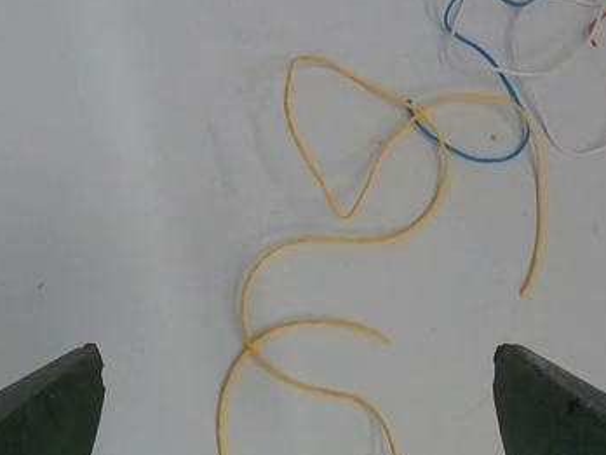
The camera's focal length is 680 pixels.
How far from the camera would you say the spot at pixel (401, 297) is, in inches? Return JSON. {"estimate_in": 14.2}
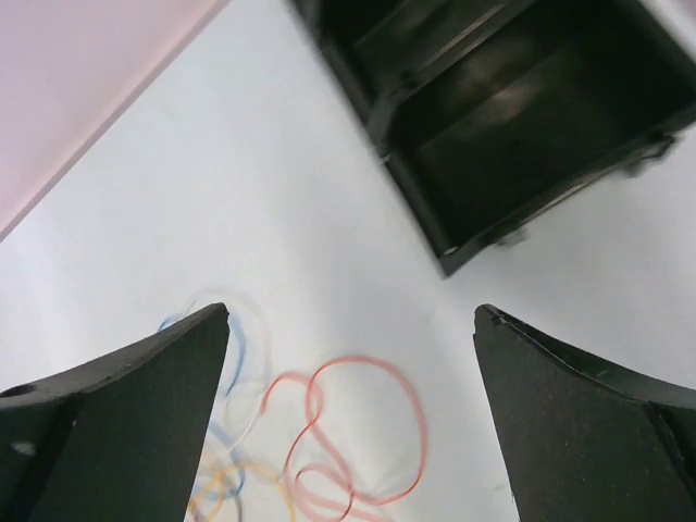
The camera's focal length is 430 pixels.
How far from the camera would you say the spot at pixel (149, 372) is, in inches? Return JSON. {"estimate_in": 3.6}
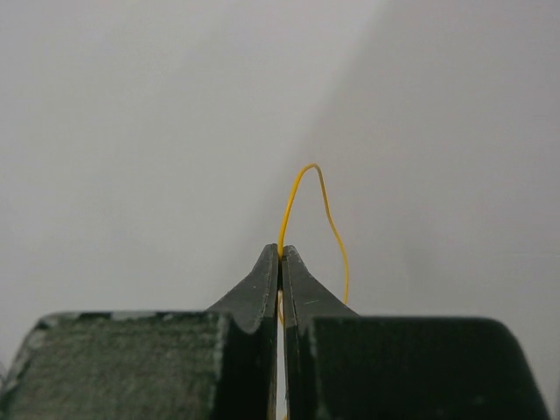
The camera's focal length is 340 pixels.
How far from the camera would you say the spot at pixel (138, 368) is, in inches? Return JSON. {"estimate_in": 1.2}
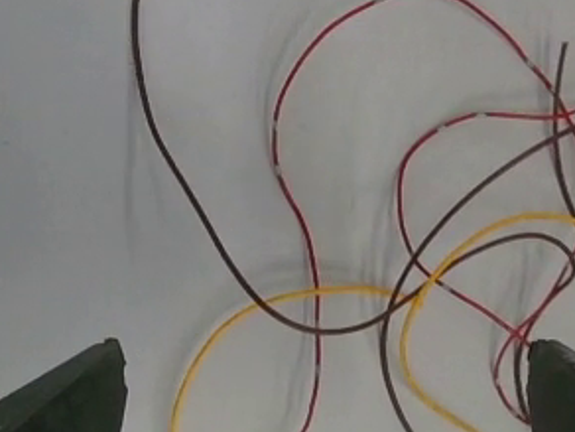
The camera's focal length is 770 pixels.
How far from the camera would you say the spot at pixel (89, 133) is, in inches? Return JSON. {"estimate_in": 9.0}
